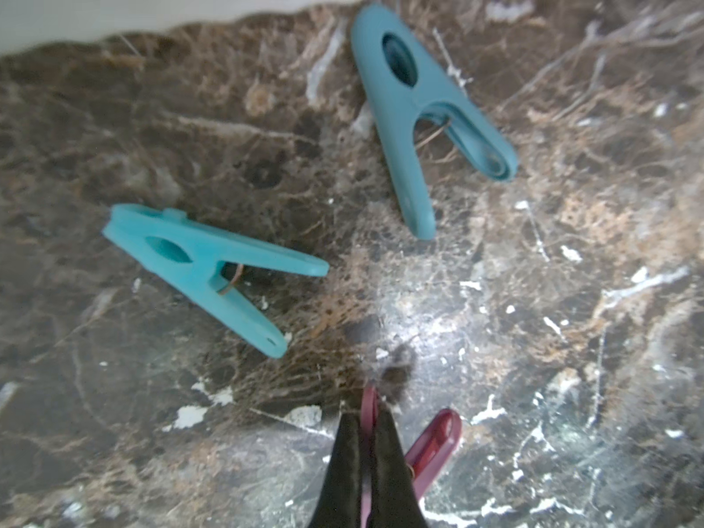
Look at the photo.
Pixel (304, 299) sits 0.098 meters from the camera.
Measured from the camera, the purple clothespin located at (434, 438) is 0.091 meters away.
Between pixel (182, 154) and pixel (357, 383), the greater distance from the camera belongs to pixel (357, 383).
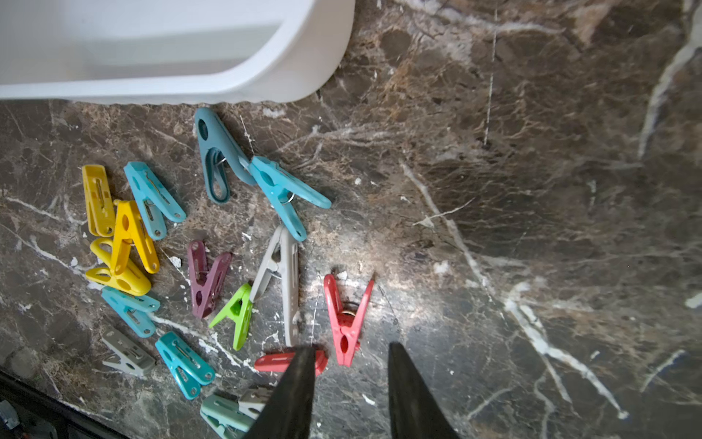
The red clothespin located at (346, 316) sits 0.161 meters from the camera.
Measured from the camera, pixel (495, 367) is 0.144 meters away.
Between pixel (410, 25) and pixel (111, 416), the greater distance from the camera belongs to pixel (111, 416).
